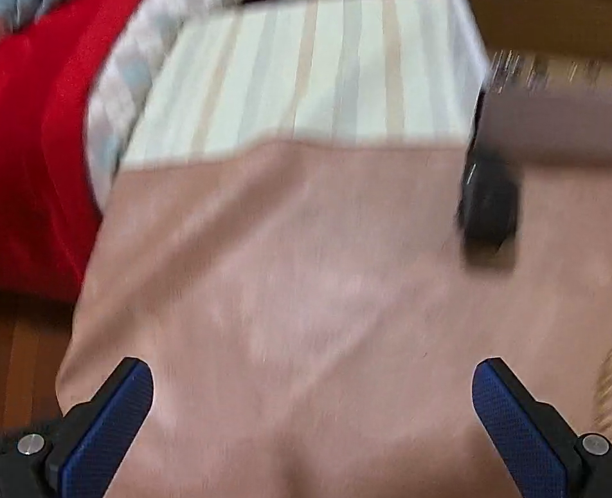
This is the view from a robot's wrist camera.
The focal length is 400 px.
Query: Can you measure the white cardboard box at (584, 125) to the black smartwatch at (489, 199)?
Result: About 9.7 centimeters
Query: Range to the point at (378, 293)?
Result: About 22.7 centimeters
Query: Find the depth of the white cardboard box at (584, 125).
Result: About 19.6 centimeters
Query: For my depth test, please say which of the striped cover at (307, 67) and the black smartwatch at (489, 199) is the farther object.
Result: The striped cover
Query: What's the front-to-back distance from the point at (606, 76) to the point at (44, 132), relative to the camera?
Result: About 4.9 centimeters
